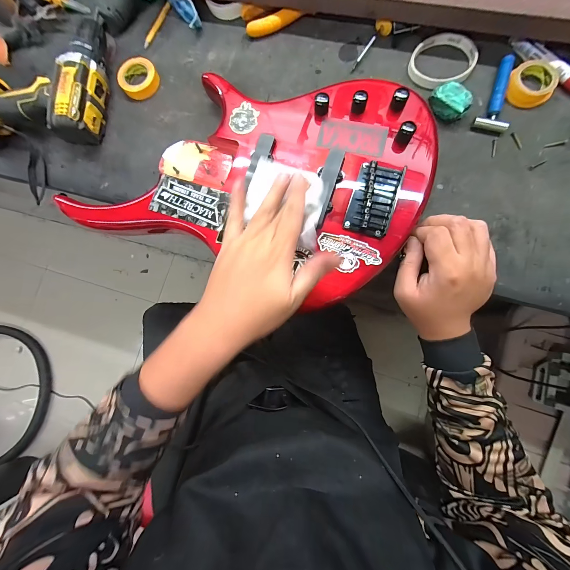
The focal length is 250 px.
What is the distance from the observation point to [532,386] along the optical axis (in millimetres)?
623

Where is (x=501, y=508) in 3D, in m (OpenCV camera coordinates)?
(0.243, 0.250, 0.278)

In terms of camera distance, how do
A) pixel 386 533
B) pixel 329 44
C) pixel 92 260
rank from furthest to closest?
pixel 92 260 > pixel 329 44 > pixel 386 533

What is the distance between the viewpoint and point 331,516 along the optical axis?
221mm

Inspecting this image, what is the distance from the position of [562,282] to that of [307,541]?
395 millimetres

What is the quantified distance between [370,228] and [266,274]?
0.14 m

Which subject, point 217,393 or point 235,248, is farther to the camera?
point 217,393

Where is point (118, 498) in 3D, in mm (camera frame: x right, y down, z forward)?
(-172, 222, 257)

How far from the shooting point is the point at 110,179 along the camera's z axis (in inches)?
15.22

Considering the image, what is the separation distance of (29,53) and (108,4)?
18.0 centimetres

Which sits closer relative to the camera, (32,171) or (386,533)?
(386,533)

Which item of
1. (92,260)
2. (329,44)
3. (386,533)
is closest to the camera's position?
(386,533)

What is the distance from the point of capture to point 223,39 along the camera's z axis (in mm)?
399

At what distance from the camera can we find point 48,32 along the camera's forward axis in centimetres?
43.2

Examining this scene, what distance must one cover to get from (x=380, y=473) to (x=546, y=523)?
180 mm

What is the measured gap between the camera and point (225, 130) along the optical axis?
1.069 ft

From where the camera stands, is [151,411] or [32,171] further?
[32,171]

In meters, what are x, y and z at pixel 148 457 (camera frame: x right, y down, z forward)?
(-0.149, 0.188, 0.270)

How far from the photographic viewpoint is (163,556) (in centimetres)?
20.5

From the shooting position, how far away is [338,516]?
0.737 feet

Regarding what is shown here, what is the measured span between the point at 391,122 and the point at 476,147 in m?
0.13

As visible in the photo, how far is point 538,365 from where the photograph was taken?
632 millimetres

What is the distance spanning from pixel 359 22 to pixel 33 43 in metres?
0.55
